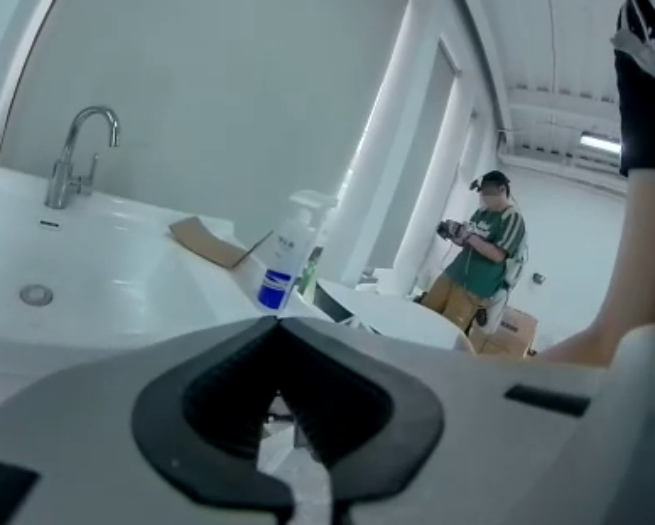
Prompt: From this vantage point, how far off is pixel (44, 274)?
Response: 33.8 centimetres

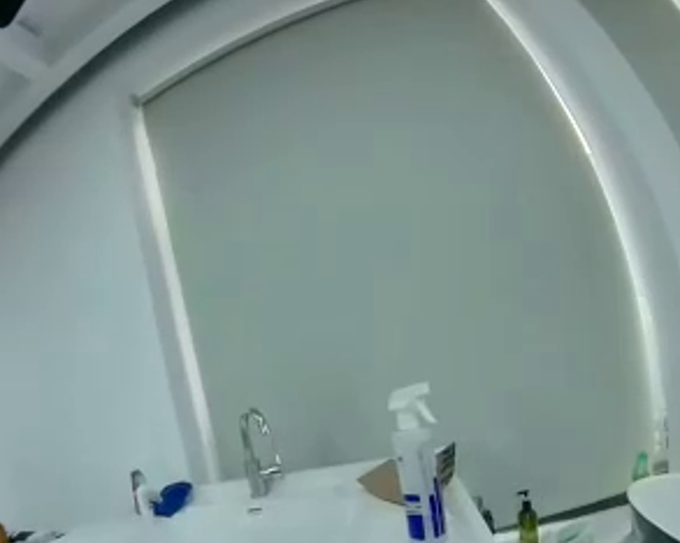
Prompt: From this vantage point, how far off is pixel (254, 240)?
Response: 126.5 centimetres

